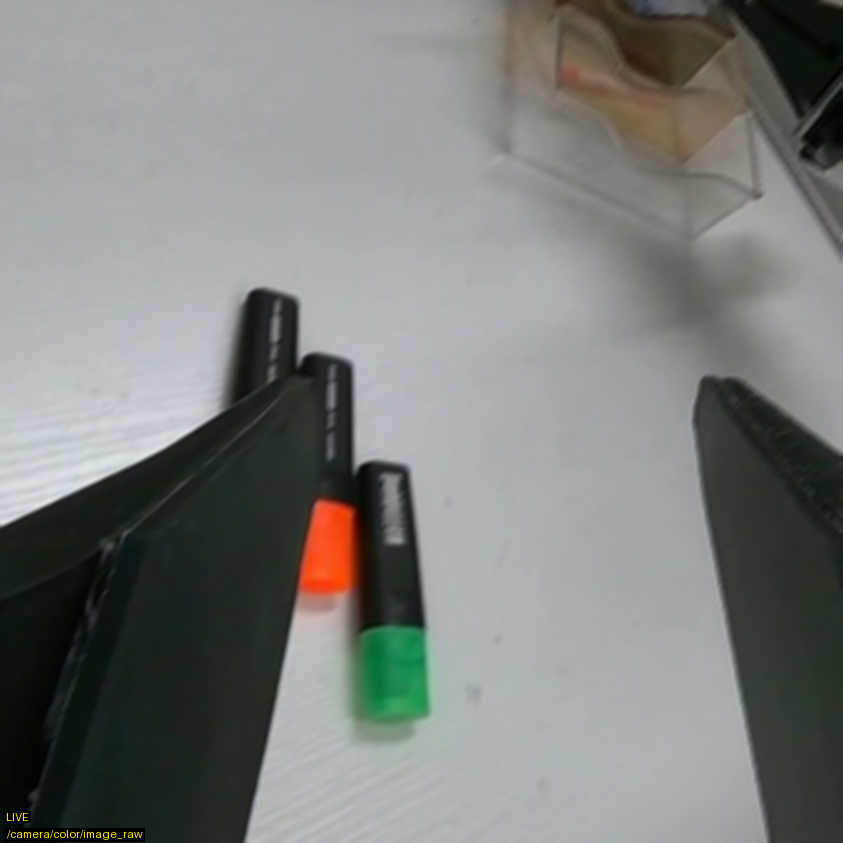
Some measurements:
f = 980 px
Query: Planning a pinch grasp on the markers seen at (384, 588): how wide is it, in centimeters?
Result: 2.6
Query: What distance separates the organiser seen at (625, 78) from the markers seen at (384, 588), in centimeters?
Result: 38.8
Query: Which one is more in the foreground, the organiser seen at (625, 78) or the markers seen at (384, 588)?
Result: markers
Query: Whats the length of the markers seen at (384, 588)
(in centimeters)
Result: 10.4
